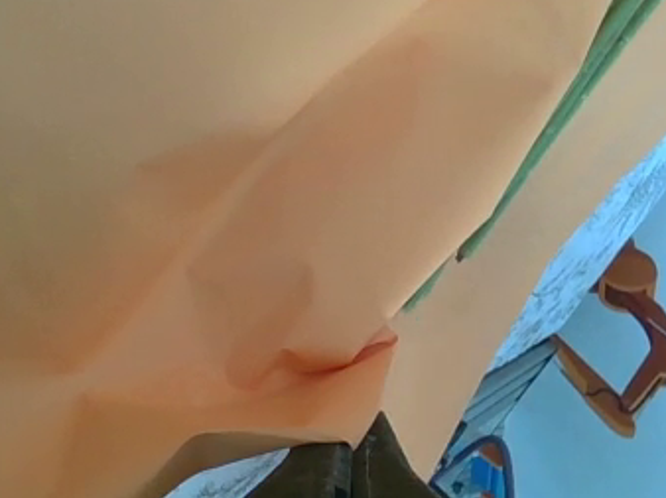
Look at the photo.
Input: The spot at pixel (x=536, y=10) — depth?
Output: Somewhere near 163 millimeters.
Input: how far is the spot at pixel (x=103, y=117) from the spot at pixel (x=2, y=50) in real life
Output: Around 19 millimeters, point to point.
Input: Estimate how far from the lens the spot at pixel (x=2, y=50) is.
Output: It's roughly 101 millimeters from the lens.
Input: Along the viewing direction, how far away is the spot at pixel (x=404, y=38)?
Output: Estimated at 154 millimeters.
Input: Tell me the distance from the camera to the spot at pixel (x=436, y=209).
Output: The spot at pixel (x=436, y=209) sits about 159 millimeters away.
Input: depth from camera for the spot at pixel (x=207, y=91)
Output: 128 millimeters or so.
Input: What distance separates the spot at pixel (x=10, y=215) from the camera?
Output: 116 millimeters.
